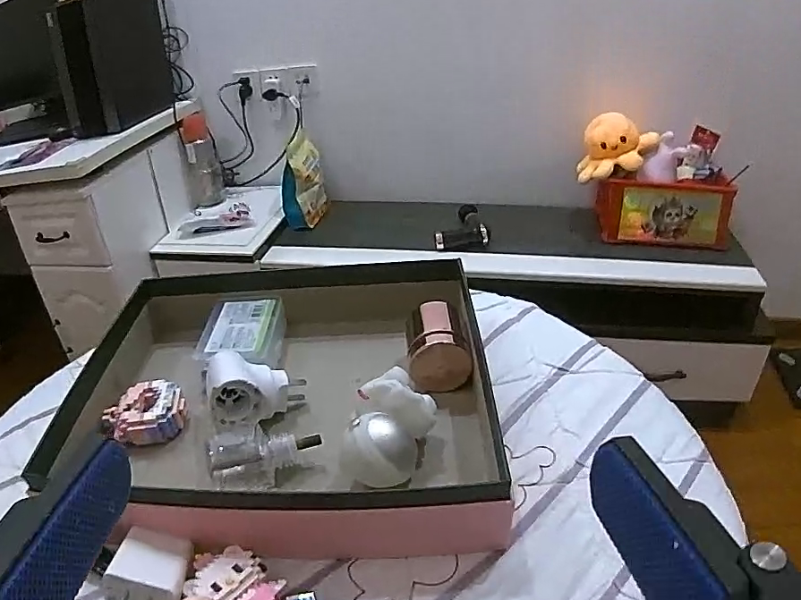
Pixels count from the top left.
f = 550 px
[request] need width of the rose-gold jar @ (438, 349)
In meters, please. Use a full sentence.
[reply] The rose-gold jar @ (438, 349) has a width of 0.043 meters.
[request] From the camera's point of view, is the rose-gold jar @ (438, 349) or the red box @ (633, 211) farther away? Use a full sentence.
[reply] Of the two, the red box @ (633, 211) and the rose-gold jar @ (438, 349), the farther is the red box.
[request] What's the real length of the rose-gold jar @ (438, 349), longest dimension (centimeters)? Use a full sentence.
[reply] The object referred to as the rose-gold jar @ (438, 349) is roughly 6.7 centimeters long.
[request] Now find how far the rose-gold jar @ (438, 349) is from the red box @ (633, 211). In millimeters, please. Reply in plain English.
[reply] Straight-line distance, the red box @ (633, 211) to the rose-gold jar @ (438, 349): 988 millimeters.
